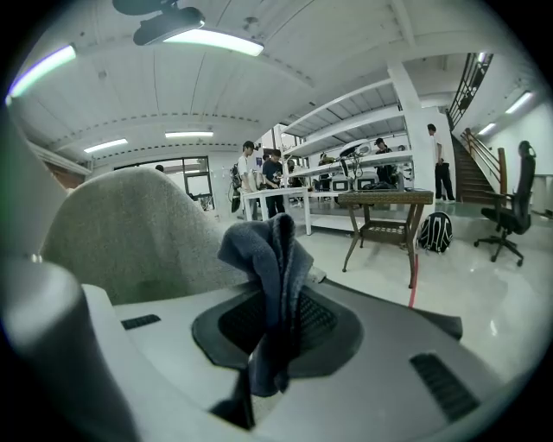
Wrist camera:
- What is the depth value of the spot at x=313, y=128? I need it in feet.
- 6.8 feet
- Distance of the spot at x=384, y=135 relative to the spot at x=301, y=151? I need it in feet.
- 4.4 feet
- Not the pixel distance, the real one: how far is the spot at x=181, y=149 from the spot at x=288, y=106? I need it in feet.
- 13.0 feet
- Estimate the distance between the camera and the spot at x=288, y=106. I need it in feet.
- 8.5 feet
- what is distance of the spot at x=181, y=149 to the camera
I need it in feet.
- 12.2 feet
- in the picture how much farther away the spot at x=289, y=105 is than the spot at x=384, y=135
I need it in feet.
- 4.1 feet
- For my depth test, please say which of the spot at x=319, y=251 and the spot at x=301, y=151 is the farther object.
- the spot at x=301, y=151
